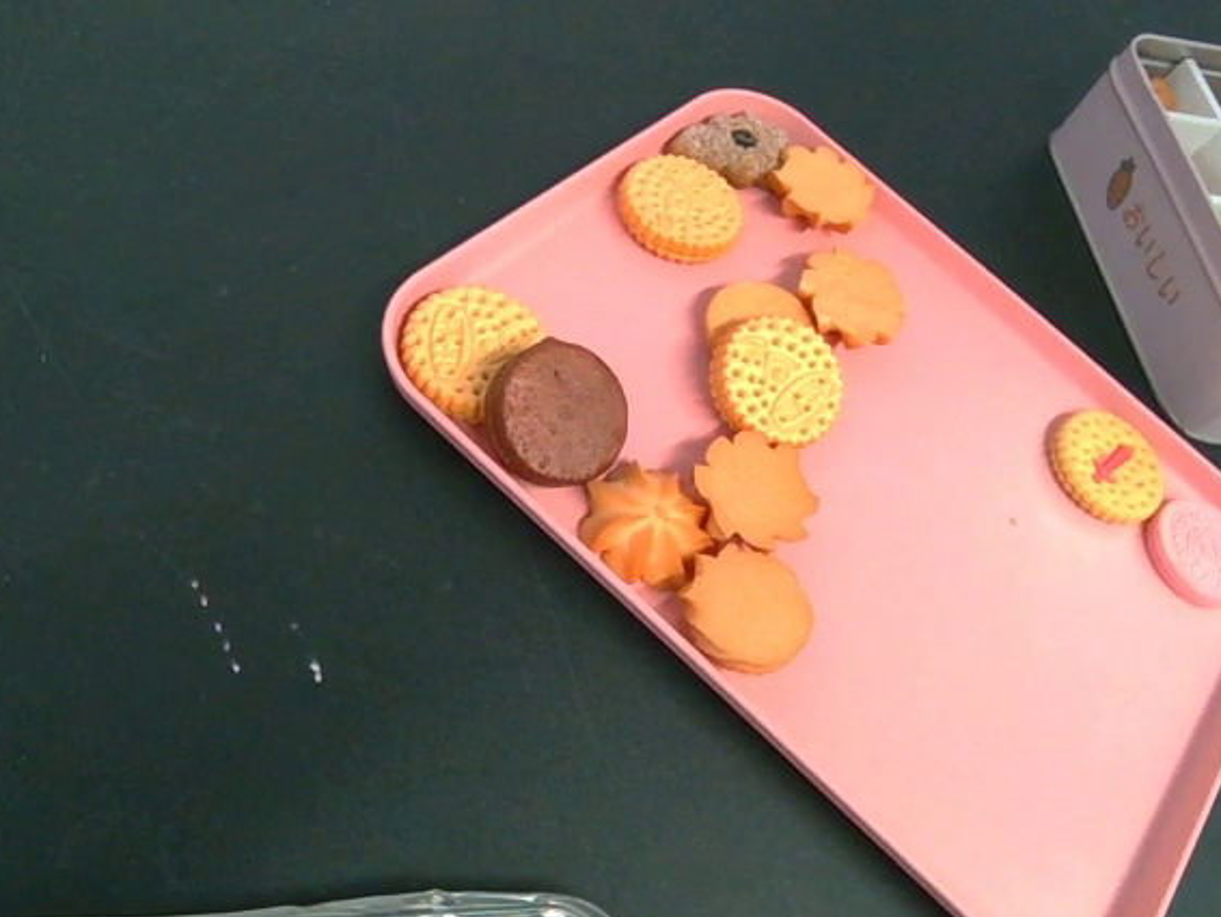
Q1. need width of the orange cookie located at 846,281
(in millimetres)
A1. 41mm

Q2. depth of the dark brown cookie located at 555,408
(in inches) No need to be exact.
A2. 11in

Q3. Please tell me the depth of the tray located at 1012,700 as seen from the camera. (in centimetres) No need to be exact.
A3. 31cm

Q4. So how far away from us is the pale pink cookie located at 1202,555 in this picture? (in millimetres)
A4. 353mm

